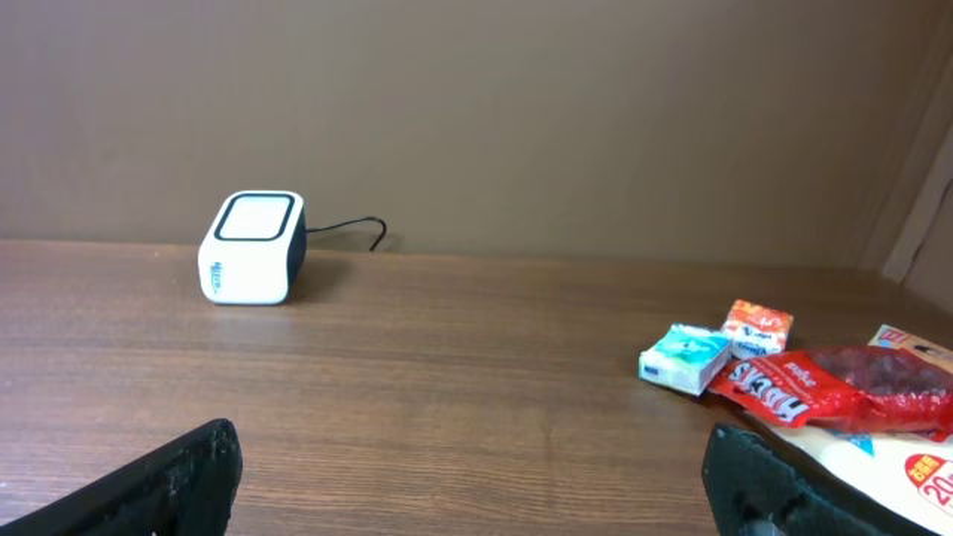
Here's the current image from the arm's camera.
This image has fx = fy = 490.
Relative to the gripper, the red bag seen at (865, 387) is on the right.
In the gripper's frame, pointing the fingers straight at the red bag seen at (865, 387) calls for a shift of 26.3 cm to the right and 13.6 cm down.
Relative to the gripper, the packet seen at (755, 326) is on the right.
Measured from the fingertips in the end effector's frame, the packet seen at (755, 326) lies 26.5 cm to the right, 16.8 cm down and 31.8 cm forward.
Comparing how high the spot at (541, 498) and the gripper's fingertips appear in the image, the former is lower.
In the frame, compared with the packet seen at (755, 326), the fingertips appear lower.
